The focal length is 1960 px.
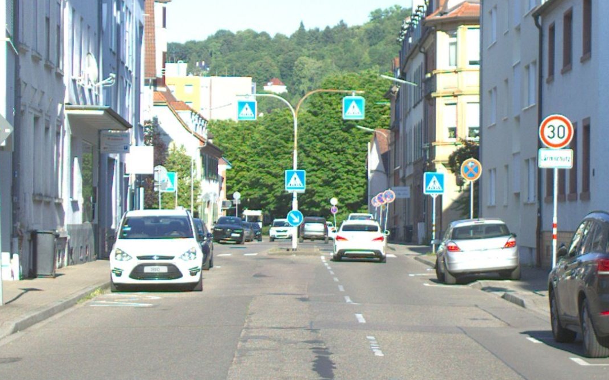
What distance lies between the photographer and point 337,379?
18.4m

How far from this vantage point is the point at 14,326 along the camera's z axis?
25.4 metres

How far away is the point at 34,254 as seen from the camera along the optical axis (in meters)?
40.5

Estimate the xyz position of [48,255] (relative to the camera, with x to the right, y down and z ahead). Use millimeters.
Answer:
(-5669, 1435, 43305)

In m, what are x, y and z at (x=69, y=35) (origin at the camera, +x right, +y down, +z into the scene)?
(-5.71, -3.74, 47.63)

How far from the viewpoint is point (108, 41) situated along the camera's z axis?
2262 inches

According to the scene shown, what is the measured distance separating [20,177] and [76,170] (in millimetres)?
9669

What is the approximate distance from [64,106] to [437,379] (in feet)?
95.2

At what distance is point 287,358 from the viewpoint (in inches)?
816

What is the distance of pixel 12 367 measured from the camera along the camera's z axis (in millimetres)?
19501

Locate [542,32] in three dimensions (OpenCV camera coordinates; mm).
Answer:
(7033, -4643, 58492)

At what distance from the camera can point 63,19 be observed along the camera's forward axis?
47299 millimetres

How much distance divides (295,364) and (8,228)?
21.1 metres

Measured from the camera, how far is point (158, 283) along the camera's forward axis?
38.1 m

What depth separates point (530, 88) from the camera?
61.7 meters
